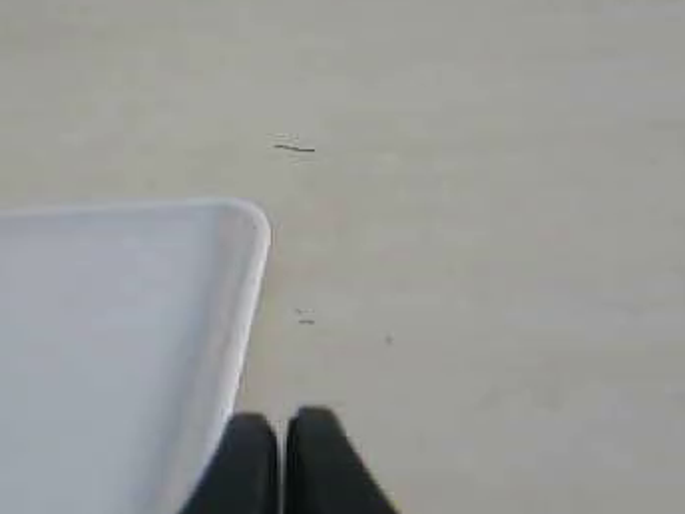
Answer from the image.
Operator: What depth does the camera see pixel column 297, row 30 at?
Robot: about 23 inches
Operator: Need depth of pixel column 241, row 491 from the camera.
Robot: about 4 inches
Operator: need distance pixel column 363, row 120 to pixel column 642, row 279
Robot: about 7 inches
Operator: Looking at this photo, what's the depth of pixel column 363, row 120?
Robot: about 19 inches
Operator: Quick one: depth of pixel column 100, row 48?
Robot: about 23 inches
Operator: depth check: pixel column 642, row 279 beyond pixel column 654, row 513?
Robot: yes
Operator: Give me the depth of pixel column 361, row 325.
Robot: about 15 inches
